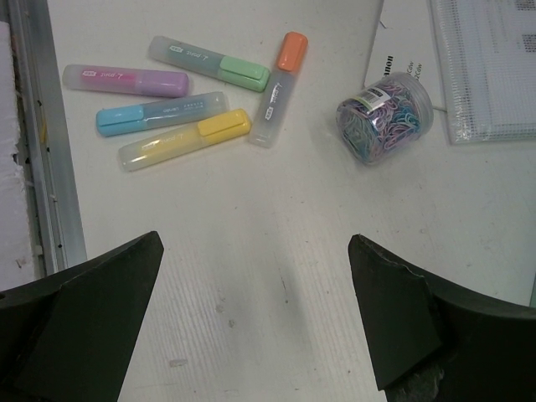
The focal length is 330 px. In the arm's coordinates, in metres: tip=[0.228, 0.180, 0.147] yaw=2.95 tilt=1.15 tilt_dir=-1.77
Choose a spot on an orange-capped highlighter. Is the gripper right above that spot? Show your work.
Orange-capped highlighter: at (269, 119)
Where the gripper would land: (256, 266)
Error right in the image: about 0.009 m
Error up in the image: about 0.128 m
Image right, in the arm's axes = (cos(yaw), sin(yaw)) = (cos(2.95), sin(2.95)) = (-0.982, 0.190)
Image up, in the arm's axes = (-sin(yaw), cos(yaw)) = (-0.190, -0.982)
Move = error right * image right + error up * image up = 0.009 * (-0.982, 0.190) + 0.128 * (-0.190, -0.982) = (-0.033, -0.124) m
New position = tip + move = (0.228, 0.180) + (-0.033, -0.124) = (0.195, 0.056) m
Distance to move = sqrt((-0.033)^2 + (-0.124)^2) = 0.128 m
Lined up (within 0.02 m)? 0.128 >= 0.02, so no
